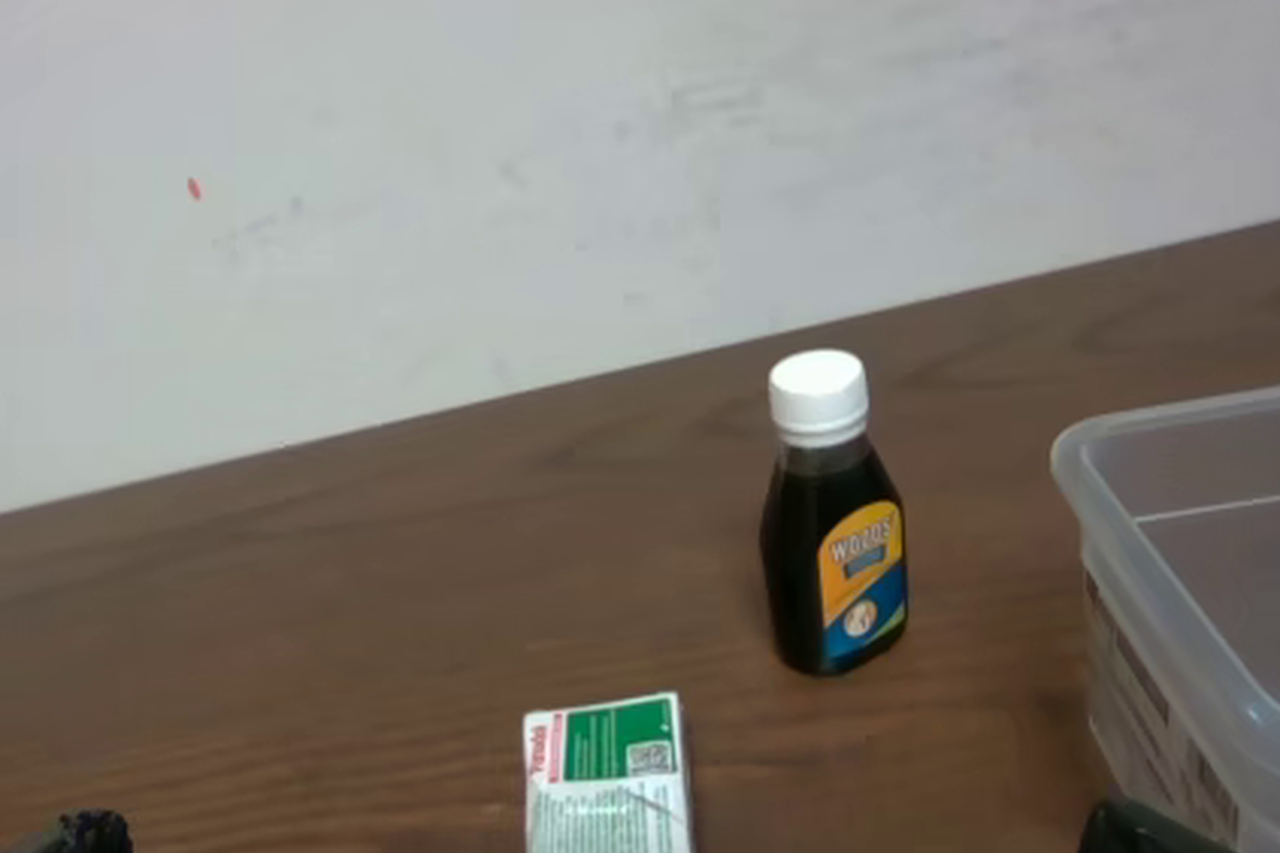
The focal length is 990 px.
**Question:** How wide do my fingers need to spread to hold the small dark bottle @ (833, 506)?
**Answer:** 4.5 cm.

